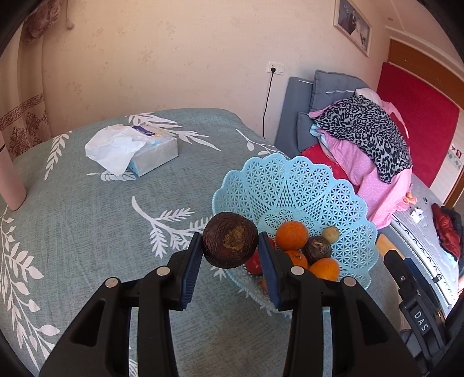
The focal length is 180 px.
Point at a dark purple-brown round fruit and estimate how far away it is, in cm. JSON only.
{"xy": [230, 239], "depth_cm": 11.4}
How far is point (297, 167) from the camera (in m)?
0.255
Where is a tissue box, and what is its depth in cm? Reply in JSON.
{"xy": [151, 151], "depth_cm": 26.7}
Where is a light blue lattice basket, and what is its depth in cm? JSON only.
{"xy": [293, 186], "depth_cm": 26.1}
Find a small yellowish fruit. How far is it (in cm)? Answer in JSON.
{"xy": [331, 233], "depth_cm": 20.3}
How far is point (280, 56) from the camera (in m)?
1.036
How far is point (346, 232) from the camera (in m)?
0.211
